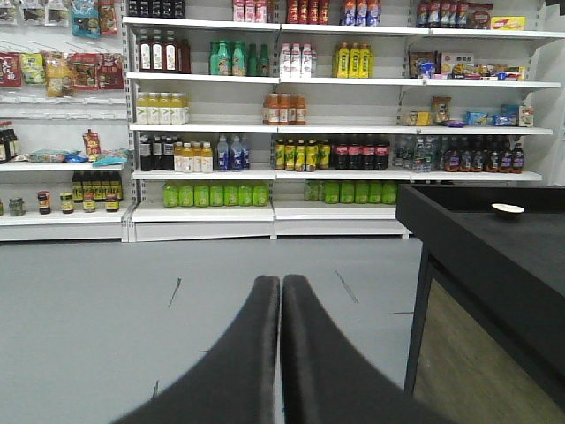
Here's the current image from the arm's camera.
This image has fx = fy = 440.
The depth at pixel (94, 66) is 2.7m.
Of pixel (229, 251) and pixel (26, 294), the more distant from the viewpoint is pixel (229, 251).
The camera's distance to pixel (527, 68) comes out to 3.0m.
The direct distance between pixel (26, 294) and pixel (362, 26) works out to 2.3m.
Pixel (272, 102) lies at roughly 2.8m from the camera.
The distance between the lens and pixel (290, 269) is 2.4m.
The range from the camera to pixel (362, 26) is 2.6m.
